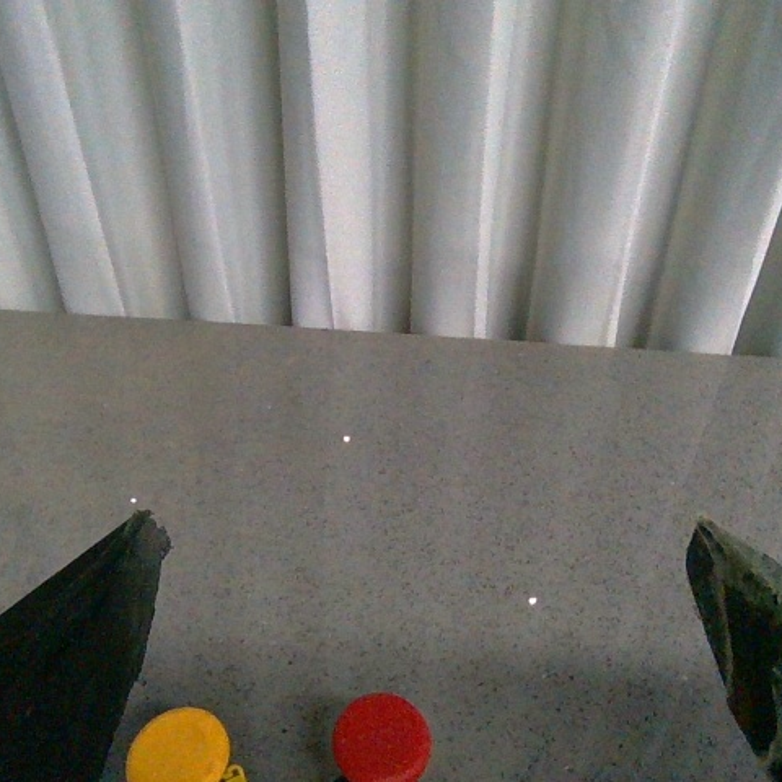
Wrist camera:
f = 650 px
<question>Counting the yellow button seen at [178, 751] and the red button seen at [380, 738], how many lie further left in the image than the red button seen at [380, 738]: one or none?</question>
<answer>One</answer>
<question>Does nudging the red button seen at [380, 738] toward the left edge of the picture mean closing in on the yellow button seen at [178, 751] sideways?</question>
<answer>Yes</answer>
